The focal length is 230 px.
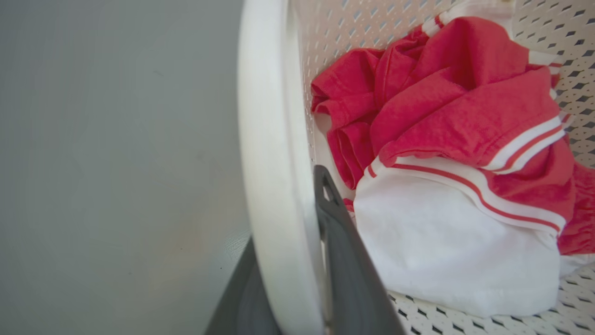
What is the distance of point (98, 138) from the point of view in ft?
1.07

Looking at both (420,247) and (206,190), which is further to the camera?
(206,190)

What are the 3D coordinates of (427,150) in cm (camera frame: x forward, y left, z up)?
(12.9, -7.5, 0.5)

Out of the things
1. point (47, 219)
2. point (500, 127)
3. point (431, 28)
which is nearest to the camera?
point (500, 127)

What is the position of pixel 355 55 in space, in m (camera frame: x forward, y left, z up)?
(0.163, -0.043, 0.076)

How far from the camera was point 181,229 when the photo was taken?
12.98 inches

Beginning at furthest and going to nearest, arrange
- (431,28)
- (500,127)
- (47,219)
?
1. (47,219)
2. (431,28)
3. (500,127)

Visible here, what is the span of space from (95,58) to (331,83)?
1.230 ft

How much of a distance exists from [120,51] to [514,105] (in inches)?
17.90

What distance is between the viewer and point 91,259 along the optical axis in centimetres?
32.1

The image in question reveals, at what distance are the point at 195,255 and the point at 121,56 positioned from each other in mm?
316

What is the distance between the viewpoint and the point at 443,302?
0.14m

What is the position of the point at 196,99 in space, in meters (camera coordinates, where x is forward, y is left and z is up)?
(0.334, 0.149, 0.090)

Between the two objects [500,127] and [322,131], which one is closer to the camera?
[500,127]

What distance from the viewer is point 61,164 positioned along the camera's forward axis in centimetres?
32.2

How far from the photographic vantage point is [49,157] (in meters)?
0.32

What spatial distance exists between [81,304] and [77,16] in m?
0.44

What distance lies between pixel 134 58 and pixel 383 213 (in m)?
0.40

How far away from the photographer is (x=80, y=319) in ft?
1.03

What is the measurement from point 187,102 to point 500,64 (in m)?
0.35

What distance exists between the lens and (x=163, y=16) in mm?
327

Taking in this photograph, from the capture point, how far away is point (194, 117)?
33.4 cm
